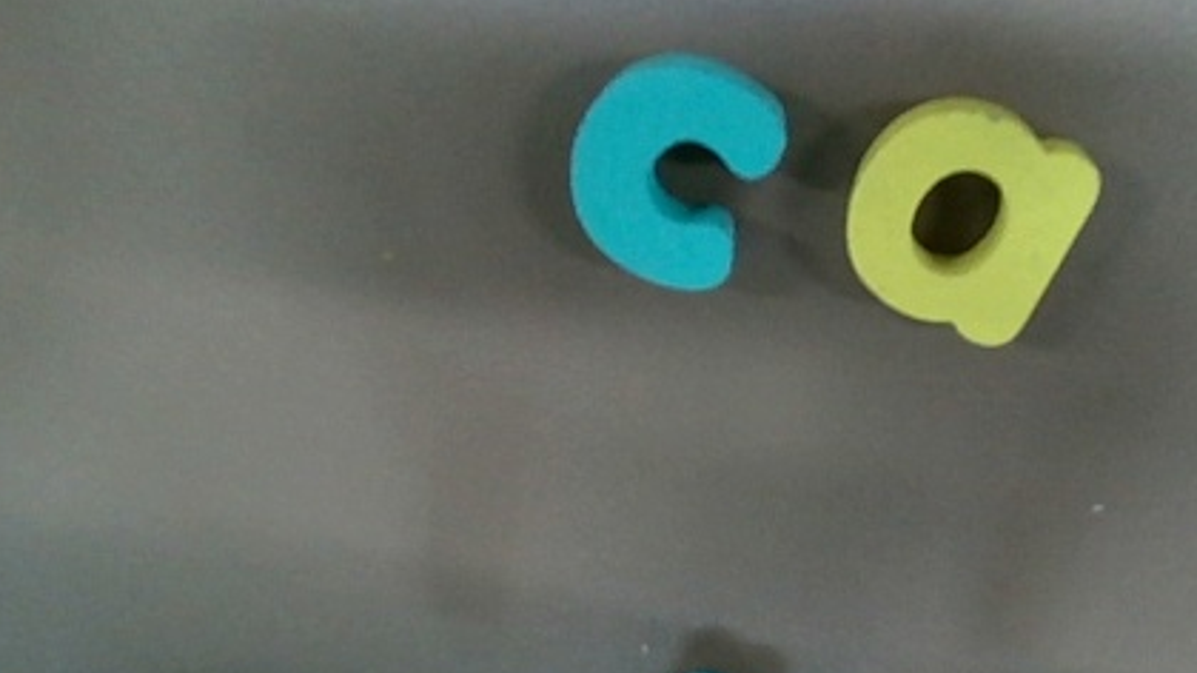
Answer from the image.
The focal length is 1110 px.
**Question:** Camera-to-yellow letter range?
a: 13 cm
b: 6 cm
c: 3 cm
**Answer:** a

